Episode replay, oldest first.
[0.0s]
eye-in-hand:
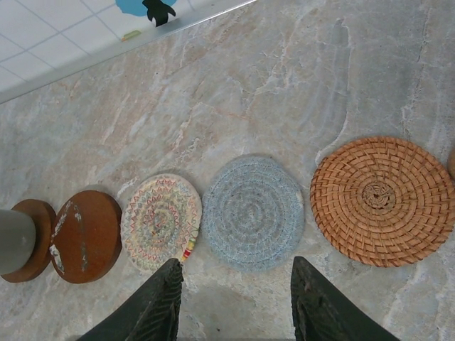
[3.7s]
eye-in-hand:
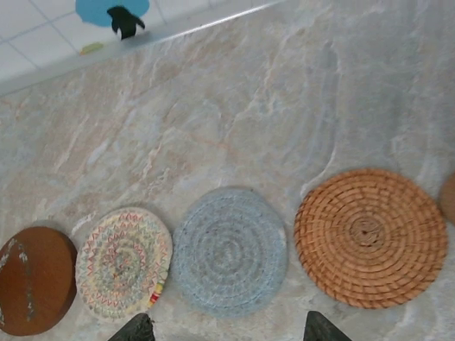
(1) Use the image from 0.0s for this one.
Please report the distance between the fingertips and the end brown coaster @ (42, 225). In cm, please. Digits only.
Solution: 36.2
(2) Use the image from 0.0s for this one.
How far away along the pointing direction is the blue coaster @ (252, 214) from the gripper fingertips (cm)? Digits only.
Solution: 14.8
